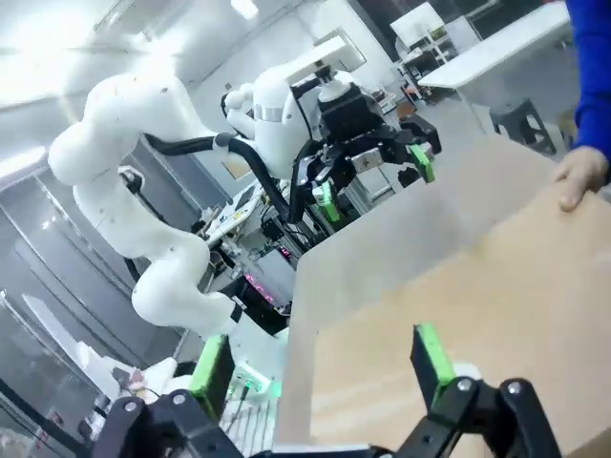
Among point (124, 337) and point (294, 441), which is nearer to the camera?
point (294, 441)

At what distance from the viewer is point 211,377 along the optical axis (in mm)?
114

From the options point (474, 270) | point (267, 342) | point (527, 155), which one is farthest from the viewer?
point (267, 342)

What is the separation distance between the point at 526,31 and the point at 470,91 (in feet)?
1.87

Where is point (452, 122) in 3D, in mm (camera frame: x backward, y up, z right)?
(-2930, 1083, 1375)

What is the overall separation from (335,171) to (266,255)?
6.778ft

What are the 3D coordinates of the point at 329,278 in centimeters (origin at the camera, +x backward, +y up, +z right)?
(-71.3, -8.4, 4.8)

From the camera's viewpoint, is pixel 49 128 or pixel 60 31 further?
pixel 49 128

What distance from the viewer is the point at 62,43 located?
64.53 inches

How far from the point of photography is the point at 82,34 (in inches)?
68.71

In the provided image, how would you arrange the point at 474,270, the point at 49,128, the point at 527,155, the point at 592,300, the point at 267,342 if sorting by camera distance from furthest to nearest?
1. the point at 49,128
2. the point at 267,342
3. the point at 527,155
4. the point at 474,270
5. the point at 592,300

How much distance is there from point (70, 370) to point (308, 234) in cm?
204.3

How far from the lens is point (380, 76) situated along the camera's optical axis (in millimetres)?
4465

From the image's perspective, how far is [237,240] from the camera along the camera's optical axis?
2349mm

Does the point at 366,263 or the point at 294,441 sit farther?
the point at 366,263

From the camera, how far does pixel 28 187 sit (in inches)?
88.77

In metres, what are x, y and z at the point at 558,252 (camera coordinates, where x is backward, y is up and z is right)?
(-0.252, -0.013, 0.225)

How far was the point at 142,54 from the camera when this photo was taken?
109.31 inches

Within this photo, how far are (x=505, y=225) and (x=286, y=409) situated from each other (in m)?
0.40

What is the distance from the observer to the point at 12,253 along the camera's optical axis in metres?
1.96

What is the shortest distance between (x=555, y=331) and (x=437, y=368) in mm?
168

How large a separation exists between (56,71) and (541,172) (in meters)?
2.81

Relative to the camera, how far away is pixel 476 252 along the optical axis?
0.34m
